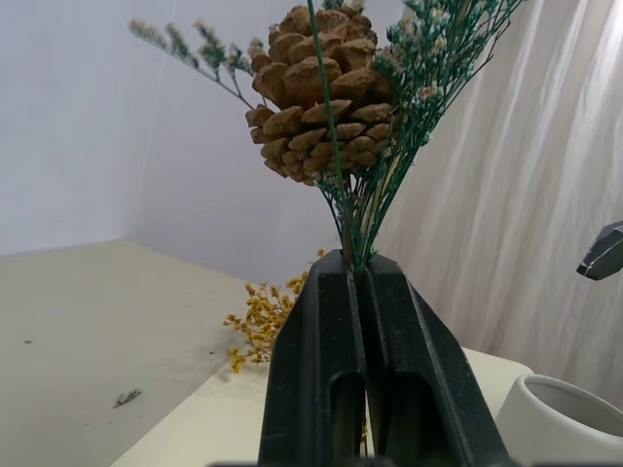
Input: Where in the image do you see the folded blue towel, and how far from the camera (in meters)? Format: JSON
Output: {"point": null, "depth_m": null}
